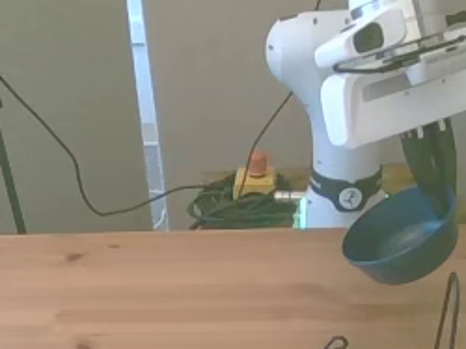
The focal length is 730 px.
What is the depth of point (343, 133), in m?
0.693
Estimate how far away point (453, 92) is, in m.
0.729
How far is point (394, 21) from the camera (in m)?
0.675
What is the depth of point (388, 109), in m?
0.706
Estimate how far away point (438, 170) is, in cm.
74.1
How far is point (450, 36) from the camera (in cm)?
72.3
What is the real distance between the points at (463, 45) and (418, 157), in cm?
11.7
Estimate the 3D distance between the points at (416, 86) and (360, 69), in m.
0.068
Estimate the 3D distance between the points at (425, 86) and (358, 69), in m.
0.080
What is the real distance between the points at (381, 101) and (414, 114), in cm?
3.9
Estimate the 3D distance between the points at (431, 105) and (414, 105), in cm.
1.9
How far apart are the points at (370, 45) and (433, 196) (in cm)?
16.9
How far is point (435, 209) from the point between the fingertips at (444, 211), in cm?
1.0
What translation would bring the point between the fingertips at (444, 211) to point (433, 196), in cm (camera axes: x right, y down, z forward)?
-1.5, -1.4, -1.2
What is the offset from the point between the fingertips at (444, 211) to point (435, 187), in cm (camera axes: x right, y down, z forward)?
-1.5, -2.3, -2.0
